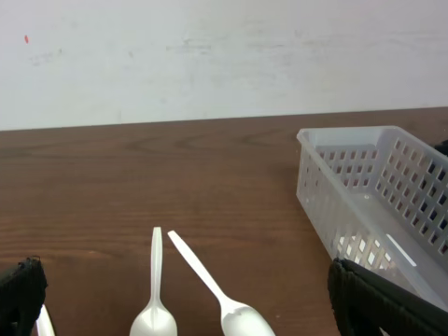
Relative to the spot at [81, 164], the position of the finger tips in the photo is lower.
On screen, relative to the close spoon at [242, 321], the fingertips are higher.
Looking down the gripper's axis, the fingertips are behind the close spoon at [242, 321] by 4 in.
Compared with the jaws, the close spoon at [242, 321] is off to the right.
